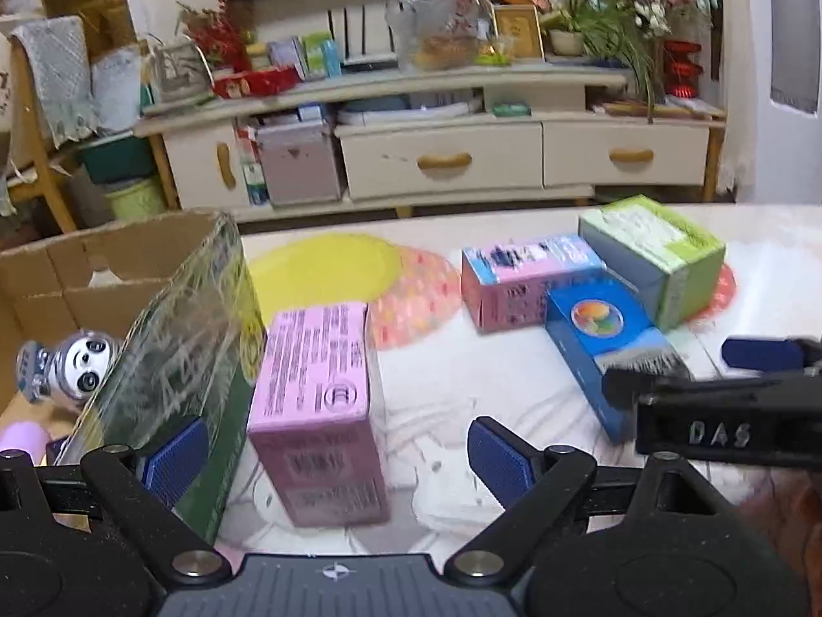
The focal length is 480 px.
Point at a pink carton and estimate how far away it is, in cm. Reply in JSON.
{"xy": [318, 402], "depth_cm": 15.5}
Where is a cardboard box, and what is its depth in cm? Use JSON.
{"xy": [63, 265], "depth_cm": 26.7}
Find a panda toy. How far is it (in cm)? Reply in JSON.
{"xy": [72, 365], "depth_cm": 23.1}
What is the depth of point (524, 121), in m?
1.096
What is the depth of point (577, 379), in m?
0.231
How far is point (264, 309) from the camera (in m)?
0.345
